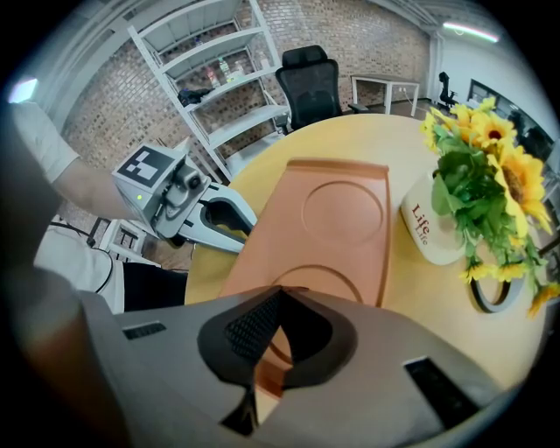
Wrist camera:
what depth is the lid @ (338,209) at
Roughly 11.5 centimeters from the viewpoint.
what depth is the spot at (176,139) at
Roughly 128.5 centimeters from the viewpoint.
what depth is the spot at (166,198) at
Roughly 13.4 centimeters from the viewpoint.
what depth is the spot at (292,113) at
Roughly 92.4 centimeters from the viewpoint.
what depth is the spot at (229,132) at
Roughly 107.5 centimeters from the viewpoint.
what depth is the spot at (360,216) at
Roughly 10.5 centimeters from the viewpoint.
